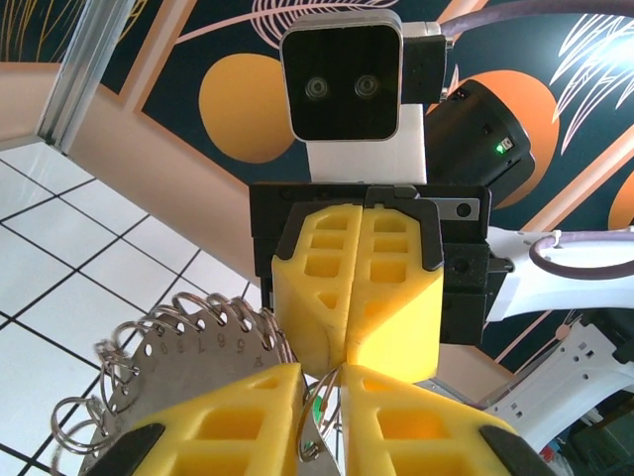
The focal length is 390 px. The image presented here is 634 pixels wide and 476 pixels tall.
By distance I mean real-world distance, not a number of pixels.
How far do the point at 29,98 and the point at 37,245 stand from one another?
27.4cm

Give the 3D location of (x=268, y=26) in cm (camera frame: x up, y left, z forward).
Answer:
(33.0, 7.1, 60.1)

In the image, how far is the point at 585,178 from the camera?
2.172 feet

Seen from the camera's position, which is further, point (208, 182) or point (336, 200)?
point (208, 182)

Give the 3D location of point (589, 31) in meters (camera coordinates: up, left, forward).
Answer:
(0.307, -0.405, 0.572)

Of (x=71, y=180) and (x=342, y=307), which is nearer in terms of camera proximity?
(x=342, y=307)

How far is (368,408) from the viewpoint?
7.0 centimetres

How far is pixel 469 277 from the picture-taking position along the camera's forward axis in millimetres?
166

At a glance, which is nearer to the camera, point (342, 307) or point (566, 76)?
point (342, 307)

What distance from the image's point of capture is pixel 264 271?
18.2 centimetres

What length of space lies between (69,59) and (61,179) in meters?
0.196

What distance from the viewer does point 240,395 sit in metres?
0.074

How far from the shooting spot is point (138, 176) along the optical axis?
714 mm

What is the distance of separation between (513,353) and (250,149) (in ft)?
2.204

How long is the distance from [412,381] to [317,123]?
10.2 centimetres

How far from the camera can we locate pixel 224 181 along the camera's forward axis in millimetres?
706

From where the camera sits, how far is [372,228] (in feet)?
0.434

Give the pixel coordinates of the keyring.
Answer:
[178,347]
